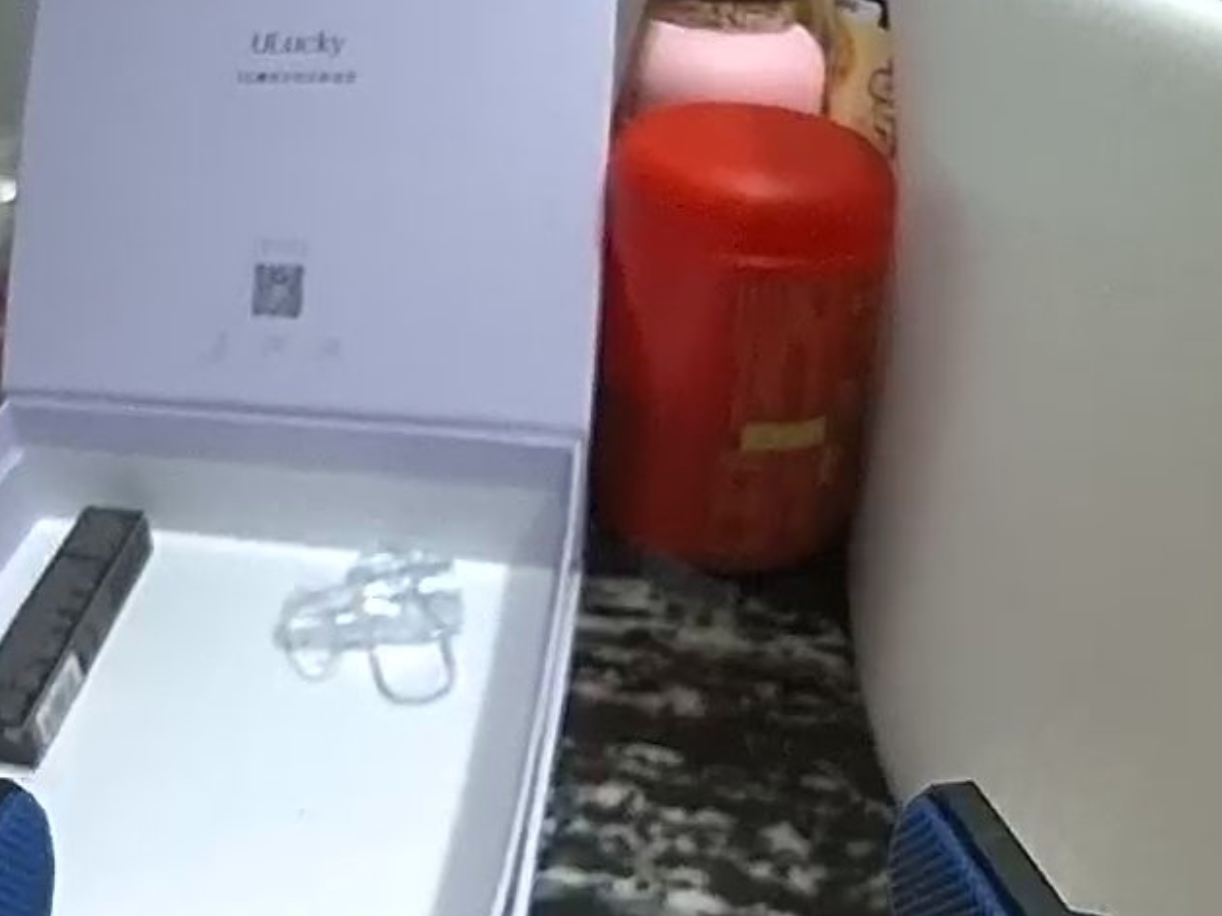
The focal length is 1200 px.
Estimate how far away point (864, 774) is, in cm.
35.0
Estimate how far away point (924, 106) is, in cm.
31.2
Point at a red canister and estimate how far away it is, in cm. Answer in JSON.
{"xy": [751, 229], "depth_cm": 35.8}
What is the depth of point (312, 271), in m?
0.412
